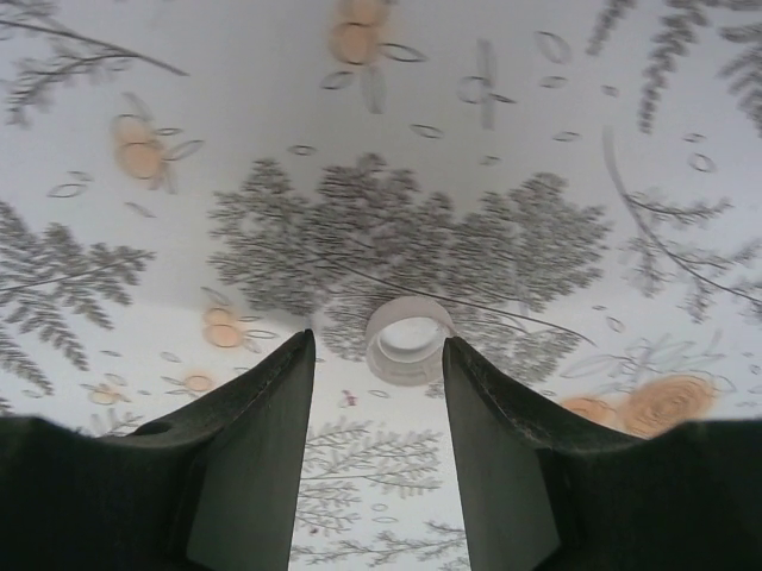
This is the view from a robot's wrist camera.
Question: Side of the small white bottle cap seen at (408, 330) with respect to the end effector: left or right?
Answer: right

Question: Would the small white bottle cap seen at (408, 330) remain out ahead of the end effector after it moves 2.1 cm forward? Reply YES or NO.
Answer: NO

